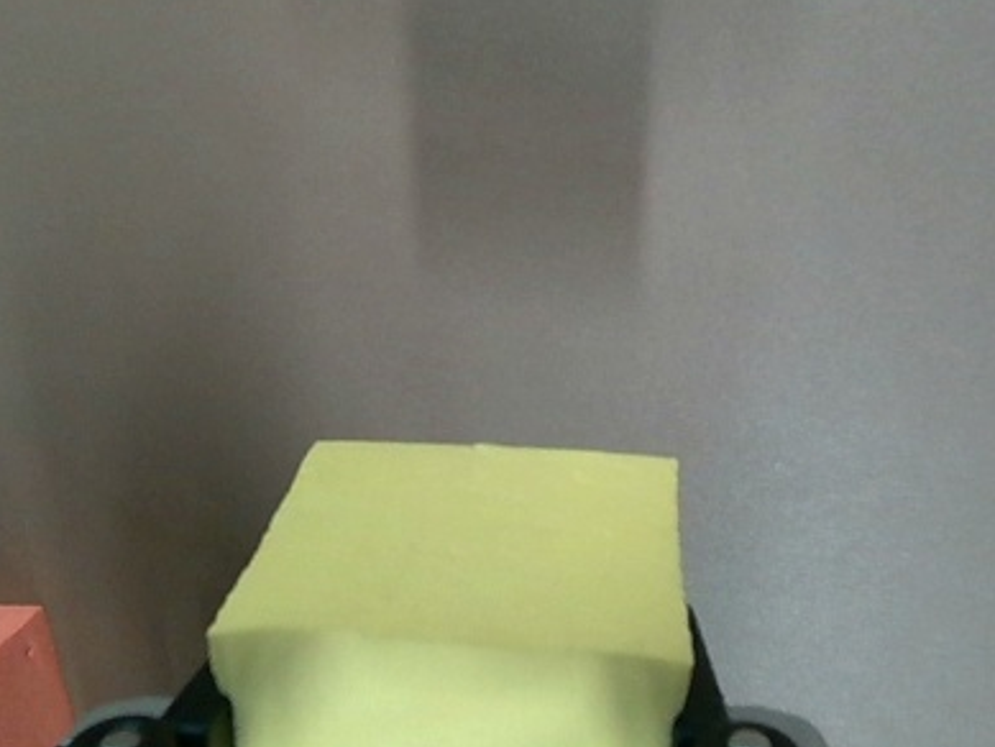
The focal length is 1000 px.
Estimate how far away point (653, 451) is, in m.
0.307
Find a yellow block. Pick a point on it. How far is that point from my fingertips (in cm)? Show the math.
Where the fingertips would meet: pixel (470, 682), depth ≈ 16.4 cm
Yellow block: pixel (448, 640), depth ≈ 12.2 cm
Forward = object depth − fingertip depth = 12.2 − 16.4 = -4.2 cm
Right of the fingertips ≈ 0.0 cm
Down from the fingertips ≈ -2.1 cm
Distance = √(forward² + right² + down²) = √((-4.2)² + 0.0² + (-2.1)²) = 4.7 cm
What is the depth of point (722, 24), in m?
0.270
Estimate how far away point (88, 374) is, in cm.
33.9
